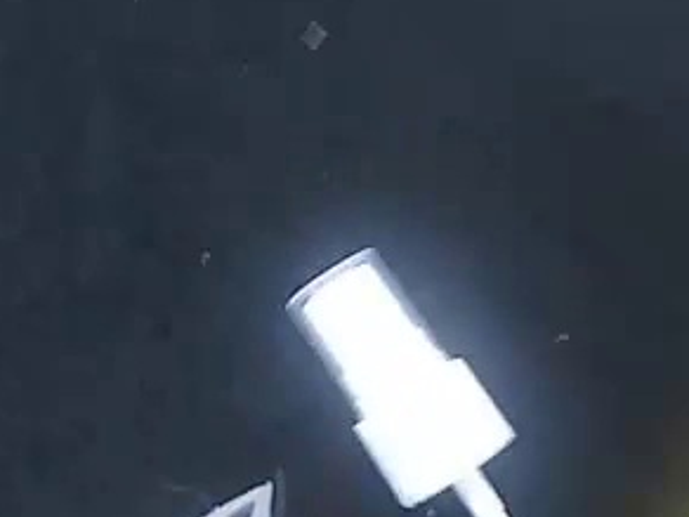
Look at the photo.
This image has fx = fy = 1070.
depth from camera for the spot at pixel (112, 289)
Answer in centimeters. 19.2 centimeters or so.
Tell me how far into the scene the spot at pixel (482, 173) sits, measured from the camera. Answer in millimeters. Depth: 220 millimeters.
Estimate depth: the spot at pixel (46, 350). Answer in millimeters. Somewhere near 186 millimeters.
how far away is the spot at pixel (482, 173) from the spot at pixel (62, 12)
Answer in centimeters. It comes to 8.5 centimeters.
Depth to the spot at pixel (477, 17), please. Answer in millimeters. It's roughly 230 millimeters from the lens.
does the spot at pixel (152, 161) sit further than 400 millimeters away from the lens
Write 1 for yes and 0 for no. 0
